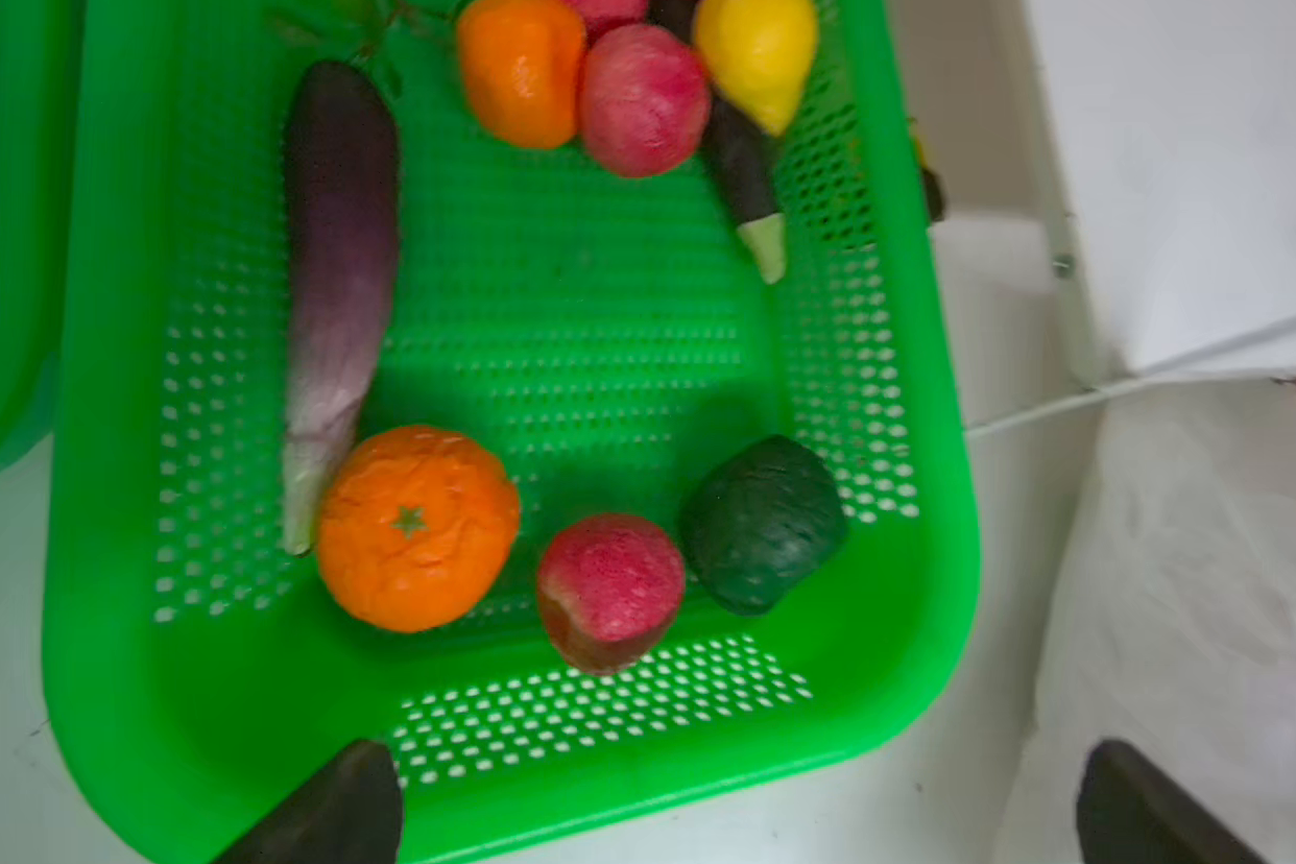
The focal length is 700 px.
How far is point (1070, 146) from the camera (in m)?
0.218
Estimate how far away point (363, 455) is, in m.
0.231
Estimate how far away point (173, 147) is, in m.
0.205
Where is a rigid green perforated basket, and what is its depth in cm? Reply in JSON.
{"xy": [100, 365], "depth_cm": 17.5}
